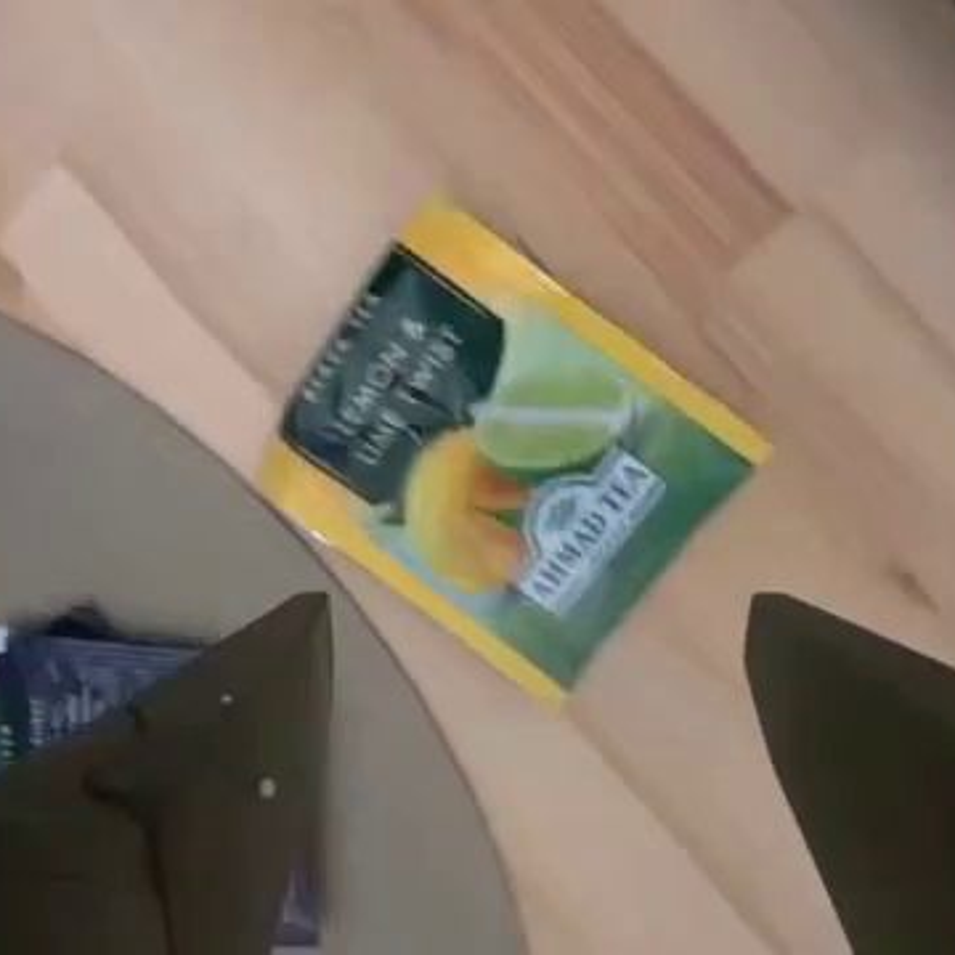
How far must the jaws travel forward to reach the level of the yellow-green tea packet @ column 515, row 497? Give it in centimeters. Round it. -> 5 cm
